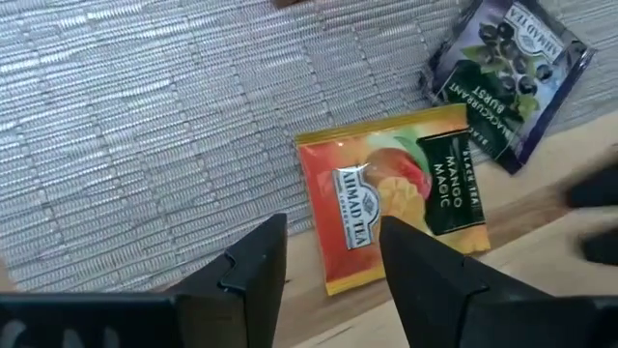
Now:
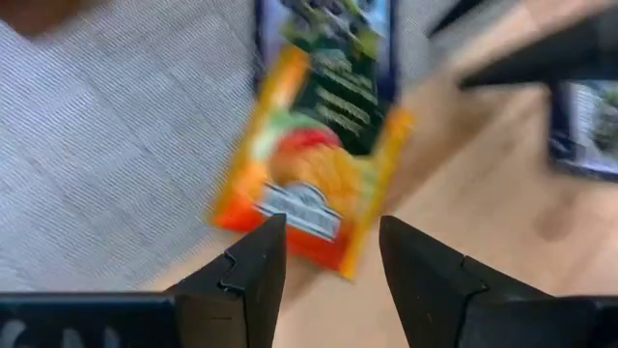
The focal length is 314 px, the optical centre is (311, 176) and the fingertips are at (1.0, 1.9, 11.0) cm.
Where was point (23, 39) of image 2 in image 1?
[274, 7]
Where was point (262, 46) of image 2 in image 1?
[443, 55]
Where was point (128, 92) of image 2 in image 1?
[330, 60]
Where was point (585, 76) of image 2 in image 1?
out of view
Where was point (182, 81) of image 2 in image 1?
[372, 65]
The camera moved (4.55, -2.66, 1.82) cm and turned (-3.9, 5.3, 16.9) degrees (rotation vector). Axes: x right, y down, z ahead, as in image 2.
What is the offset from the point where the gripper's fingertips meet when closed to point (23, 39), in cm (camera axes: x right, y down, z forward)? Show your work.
In image 1: (274, 7)
Lens distortion: small
With the camera's turn undone = (274, 7) rotated by (3.9, -5.3, -16.9) degrees = (188, -2)
Disparity in x = 188 - 23 = 165 px
Pixels from centre = 188 - 311 = -123 px
Depth = (focal length * move right - pixels from centre * move ahead) / disparity = (314 * 4.55 - (-123) * 1.82) / 165 = (1428.7 - (-223.86)) / 165 = 1652.56 / 165 = 10.0 cm
Right of the camera = (x - centre x) * depth / focal length = (23 - 311) * 10.0 / 314 = -9.2 cm
Down from the camera = (y - centre y) * depth / focal length = (39 - 176) * 10.0 / 314 = -4.4 cm
From the fingertips = (right, down, depth) - fingertips = (-9.2, -4.4, 10.0) - (1.0, 1.9, 11.0) = (-10.2, -6.3, -1.0) cm
Between the fingers? no
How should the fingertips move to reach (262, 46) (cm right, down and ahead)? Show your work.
In image 1: (443, 55)
Lens distortion: small
With the camera's turn undone = (443, 55) rotated by (3.9, -5.3, -16.9) degrees = (371, 4)
Disparity in x = 371 - 262 = 109 px
Pixels from centre = 371 - 311 = 60 px
Depth = (focal length * move right - pixels from centre * move ahead) / disparity = (314 * 4.55 - 60 * 1.82) / 109 = (1428.7 - 109.2) / 109 = 1319.5 / 109 = 12.1 cm
Right of the camera = (x - centre x) * depth / focal length = (262 - 311) * 12.1 / 314 = -1.9 cm
Down from the camera = (y - centre y) * depth / focal length = (46 - 176) * 12.1 / 314 = -5.0 cm
From the fingertips = (right, down, depth) - fingertips = (-1.9, -5.0, 12.1) - (1.0, 1.9, 11.0) = (-2.9, -6.9, 1.1) cm
Between the fingers? no
